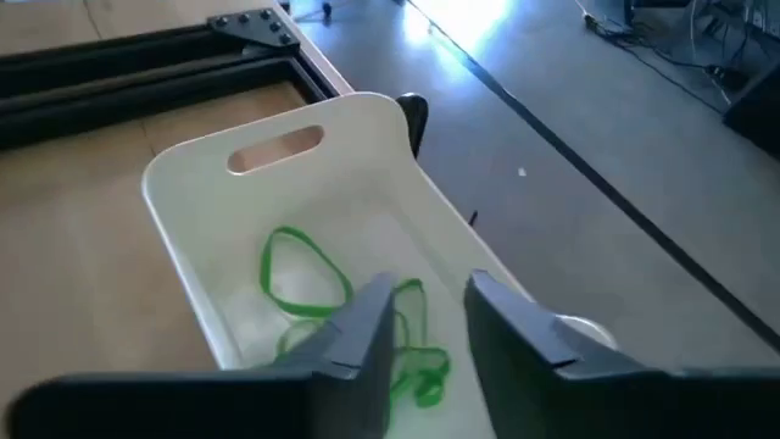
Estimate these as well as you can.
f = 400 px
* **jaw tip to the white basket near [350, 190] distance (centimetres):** 17
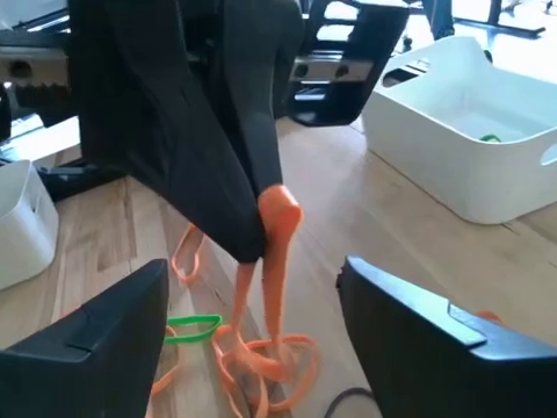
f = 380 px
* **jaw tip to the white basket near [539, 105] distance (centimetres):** 38
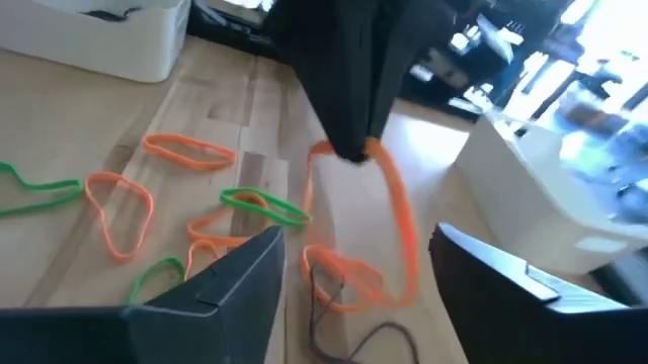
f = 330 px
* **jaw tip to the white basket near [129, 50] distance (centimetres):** 32
